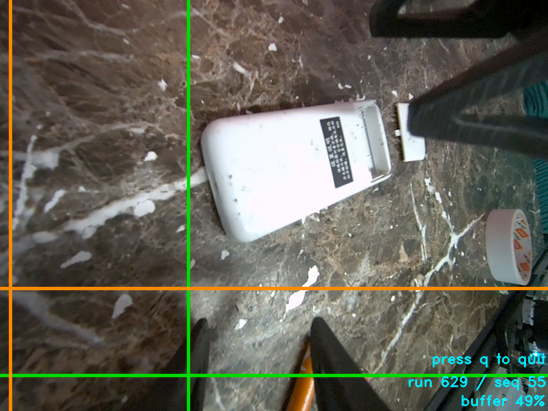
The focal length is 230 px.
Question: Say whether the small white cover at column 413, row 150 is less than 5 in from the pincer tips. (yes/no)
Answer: No.

